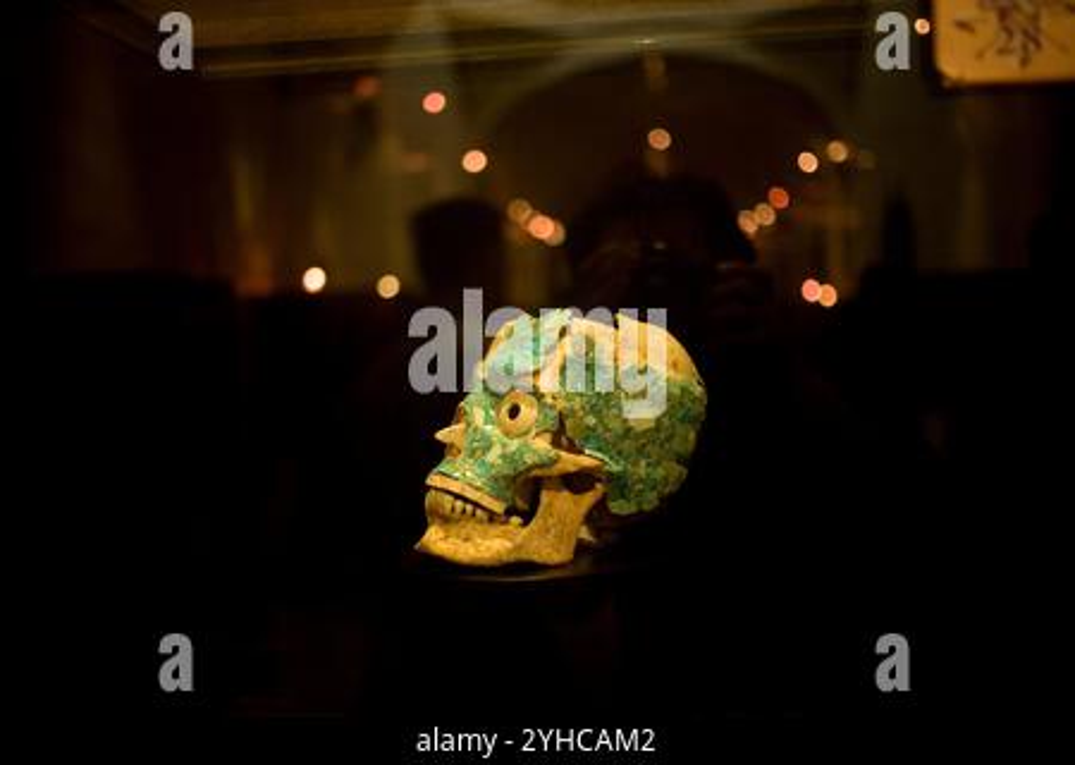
(1) Report the longest visible dimension of the human skull at (562, 438).
Solution: approximately 23 cm
(2) Estimate the distance from the camera to the human skull at (562, 438).
Solution: approximately 125 cm
(3) For a two-finger grasp, how wide is the human skull at (562, 438)?
Solution: approximately 15 cm
